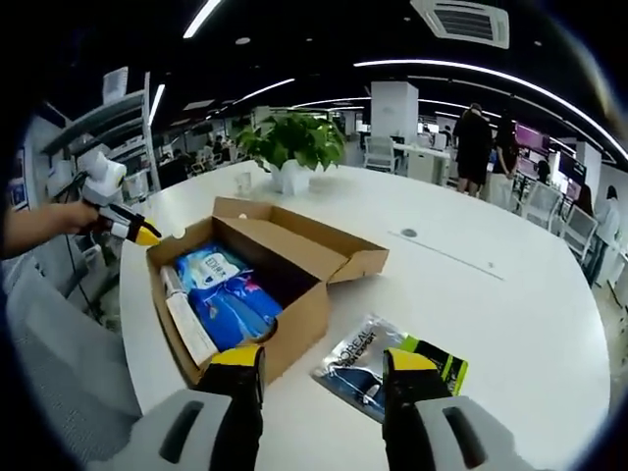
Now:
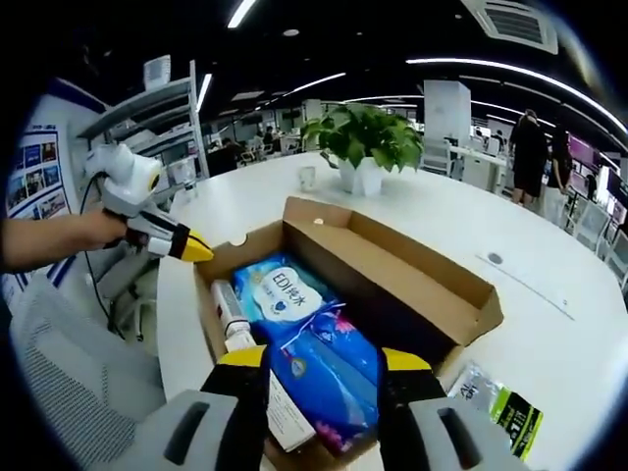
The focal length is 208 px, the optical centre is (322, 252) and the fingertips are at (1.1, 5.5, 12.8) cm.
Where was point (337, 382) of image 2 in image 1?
[236, 317]
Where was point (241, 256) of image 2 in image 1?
[182, 247]
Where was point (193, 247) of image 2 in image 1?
[144, 233]
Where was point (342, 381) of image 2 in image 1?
[240, 316]
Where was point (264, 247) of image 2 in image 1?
[199, 239]
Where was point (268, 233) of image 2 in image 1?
[201, 227]
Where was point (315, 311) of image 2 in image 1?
[231, 277]
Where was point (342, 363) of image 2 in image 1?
[244, 306]
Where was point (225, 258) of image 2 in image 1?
[169, 248]
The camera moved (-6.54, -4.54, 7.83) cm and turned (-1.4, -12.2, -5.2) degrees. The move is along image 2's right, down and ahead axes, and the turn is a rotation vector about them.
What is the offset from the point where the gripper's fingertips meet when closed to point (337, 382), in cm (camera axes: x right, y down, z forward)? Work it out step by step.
Same point in image 1: (236, 317)
Lens distortion: too large to triangulate
Depth by eye ≈ 14.3 cm
Right of the camera ≈ 1.1 cm
Down from the camera ≈ 10.4 cm
Offset = (right, down, depth) − fingertips = (1.1, 10.4, 14.3) − (1.1, 5.5, 12.8) = (0.0, 4.9, 1.5) cm
Would the fingertips close on that exact spot? no
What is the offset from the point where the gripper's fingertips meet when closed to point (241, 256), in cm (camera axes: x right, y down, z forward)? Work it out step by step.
Same point in image 1: (182, 247)
Lens distortion: too large to triangulate
Depth by eye ≈ 30.0 cm
Right of the camera ≈ -12.3 cm
Down from the camera ≈ 0.7 cm
Offset = (right, down, depth) − fingertips = (-12.3, 0.7, 30.0) − (1.1, 5.5, 12.8) = (-13.4, -4.8, 17.2) cm
Would the fingertips close on that exact spot? no
